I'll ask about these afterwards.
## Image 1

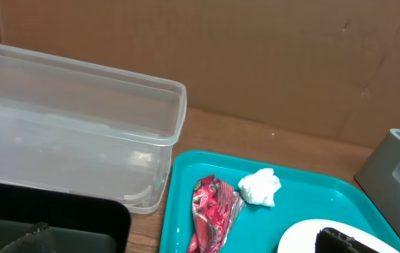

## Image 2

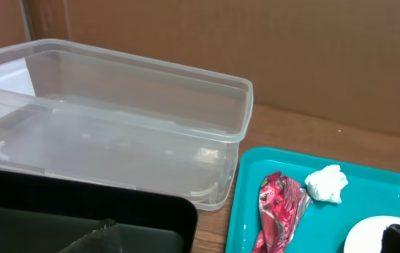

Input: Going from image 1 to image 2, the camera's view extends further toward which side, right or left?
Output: left
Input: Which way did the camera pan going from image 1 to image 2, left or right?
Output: left
